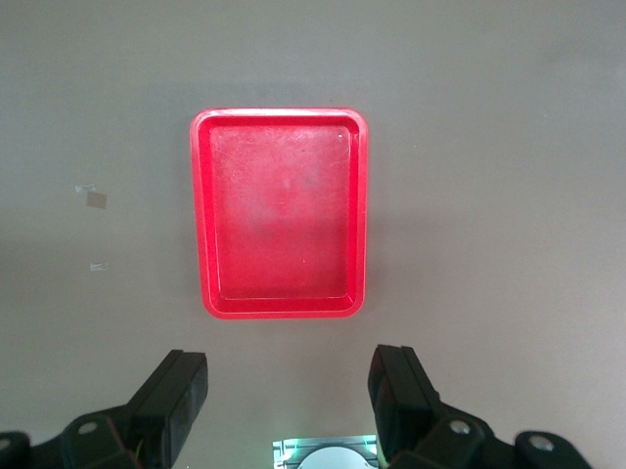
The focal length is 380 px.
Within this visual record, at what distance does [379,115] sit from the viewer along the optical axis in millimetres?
583

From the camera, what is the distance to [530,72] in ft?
1.885

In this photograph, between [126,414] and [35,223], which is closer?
[126,414]

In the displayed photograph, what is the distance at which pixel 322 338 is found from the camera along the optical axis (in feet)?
2.187

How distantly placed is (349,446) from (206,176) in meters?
0.562

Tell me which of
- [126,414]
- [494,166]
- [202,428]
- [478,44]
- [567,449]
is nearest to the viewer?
[567,449]

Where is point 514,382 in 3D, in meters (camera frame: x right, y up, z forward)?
(0.371, -0.273, 0.698)

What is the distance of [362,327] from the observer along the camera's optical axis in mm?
664

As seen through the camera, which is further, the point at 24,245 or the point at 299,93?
the point at 24,245

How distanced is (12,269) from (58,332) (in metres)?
0.130

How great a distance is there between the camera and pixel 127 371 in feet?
2.199

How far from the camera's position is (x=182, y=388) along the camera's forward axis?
6.91 inches

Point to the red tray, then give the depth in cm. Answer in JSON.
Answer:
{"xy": [201, 225], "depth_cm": 58.9}

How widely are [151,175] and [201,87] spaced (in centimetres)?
15.7

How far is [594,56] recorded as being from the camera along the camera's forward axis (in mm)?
572

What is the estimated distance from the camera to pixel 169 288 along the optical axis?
63.8 cm

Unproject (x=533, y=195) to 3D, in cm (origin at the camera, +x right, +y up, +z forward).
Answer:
(35.9, 6.6, 61.9)

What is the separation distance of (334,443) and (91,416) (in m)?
0.673
